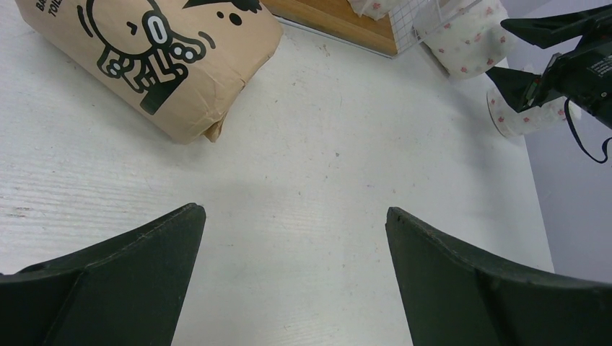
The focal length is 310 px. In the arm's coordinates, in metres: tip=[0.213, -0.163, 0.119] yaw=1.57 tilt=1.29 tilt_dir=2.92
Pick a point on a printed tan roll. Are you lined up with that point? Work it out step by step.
Printed tan roll: at (175, 52)
Going straight down, the gripper lands at: (208, 236)
Offset right in the image ≈ -0.060 m
Offset up in the image ≈ 0.080 m
Image right, in the arm's axes = (cos(yaw), sin(yaw)) = (cos(1.57), sin(1.57)) = (0.001, 1.000)
Image up, in the arm's axes = (-sin(yaw), cos(yaw)) = (-1.000, 0.001)
Move = offset right * image right + offset up * image up = -0.060 * (0.001, 1.000) + 0.080 * (-1.000, 0.001) = (-0.080, -0.060) m
Target = tip + move = (0.213, -0.163) + (-0.080, -0.060) = (0.133, -0.223) m
Distance to move = sqrt((-0.080)^2 + (-0.060)^2) = 0.100 m
Lined up (within 0.02 m)? 0.100 >= 0.02, so no
